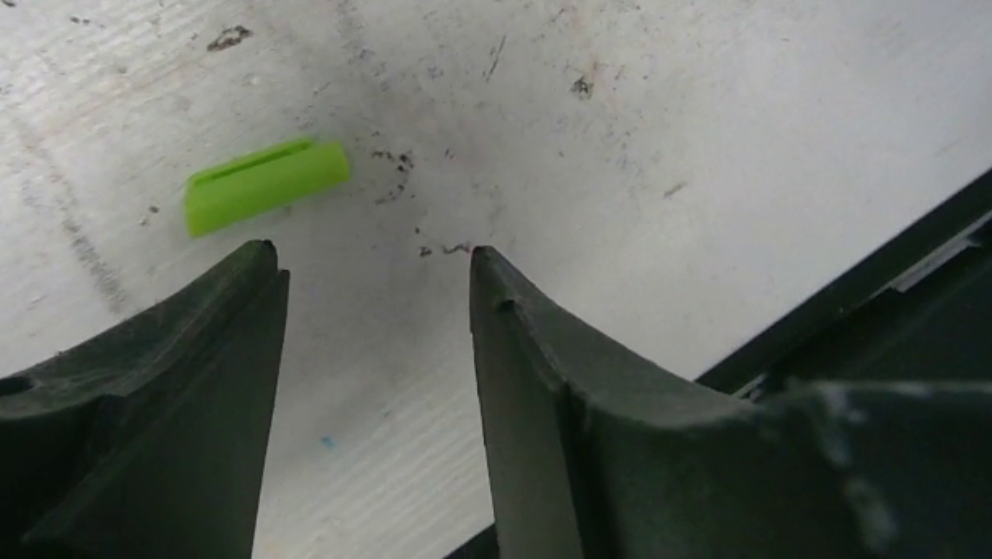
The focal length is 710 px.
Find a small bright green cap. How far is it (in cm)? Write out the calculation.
Pixel: (270, 182)
Opposite edges: (183, 210), (345, 151)
Size in pixels = √((345 - 183)² + (210 - 151)²) = 172 px
True size ≈ 4.3 cm
Depth = focal length × true size / size in pixels = 710 × 4.3 / 172 = 17.8 cm
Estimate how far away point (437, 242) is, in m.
0.19
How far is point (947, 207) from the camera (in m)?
0.23
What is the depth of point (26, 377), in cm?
7.8
